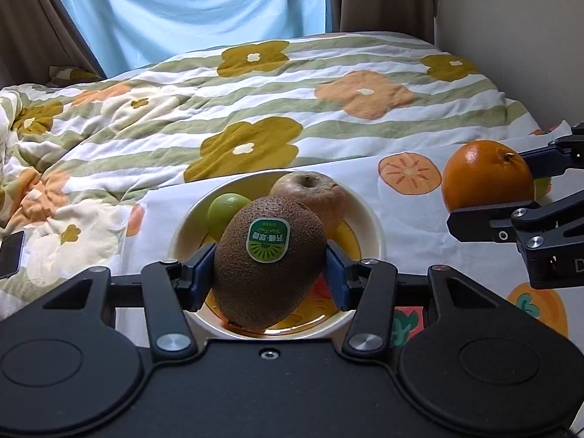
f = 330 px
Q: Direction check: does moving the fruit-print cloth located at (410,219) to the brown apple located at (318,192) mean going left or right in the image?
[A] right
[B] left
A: B
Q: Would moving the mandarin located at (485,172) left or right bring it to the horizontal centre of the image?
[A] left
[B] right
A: A
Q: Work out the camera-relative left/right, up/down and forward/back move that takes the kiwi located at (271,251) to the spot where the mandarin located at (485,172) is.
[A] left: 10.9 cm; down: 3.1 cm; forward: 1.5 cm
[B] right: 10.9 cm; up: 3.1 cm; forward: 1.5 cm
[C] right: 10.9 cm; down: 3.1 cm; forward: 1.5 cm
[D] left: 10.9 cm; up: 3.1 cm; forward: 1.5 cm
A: B
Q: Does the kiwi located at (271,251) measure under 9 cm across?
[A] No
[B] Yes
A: B
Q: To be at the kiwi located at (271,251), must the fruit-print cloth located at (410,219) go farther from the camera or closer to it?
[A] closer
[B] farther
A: A
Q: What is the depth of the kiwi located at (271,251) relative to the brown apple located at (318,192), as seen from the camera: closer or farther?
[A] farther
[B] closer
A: B
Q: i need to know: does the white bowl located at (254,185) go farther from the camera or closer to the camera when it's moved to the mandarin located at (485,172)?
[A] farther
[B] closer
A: B
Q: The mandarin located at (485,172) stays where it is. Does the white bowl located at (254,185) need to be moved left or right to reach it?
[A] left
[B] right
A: B
